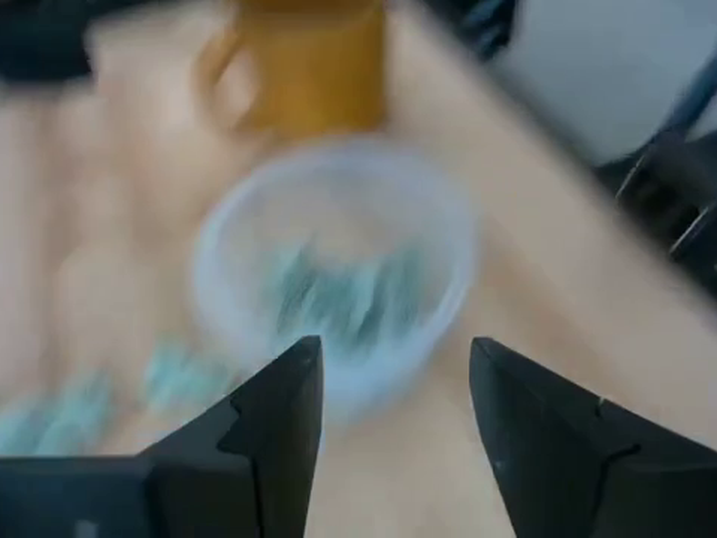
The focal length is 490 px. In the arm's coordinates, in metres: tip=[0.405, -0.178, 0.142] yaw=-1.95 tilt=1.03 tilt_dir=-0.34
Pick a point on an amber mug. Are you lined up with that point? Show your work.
Amber mug: pixel (311, 42)
Going straight down, the gripper lands at: (398, 501)
Error right in the picture ~ -0.036 m
Error up in the picture ~ 0.216 m
Picture right, in the arm's axes = (cos(yaw), sin(yaw)) = (cos(-1.95), sin(-1.95)) = (-0.370, -0.929)
Picture up, in the arm's axes = (-sin(yaw), cos(yaw)) = (0.929, -0.370)
Move = error right * picture right + error up * picture up = -0.036 * (-0.370, -0.929) + 0.216 * (0.929, -0.370) = (0.214, -0.046) m
Goal = tip + move = (0.405, -0.178) + (0.214, -0.046) = (0.619, -0.224) m
Distance to move = sqrt(0.214**2 + (-0.046)**2) = 0.219 m
Lined up (within 0.02 m)? 0.219 >= 0.02, so no
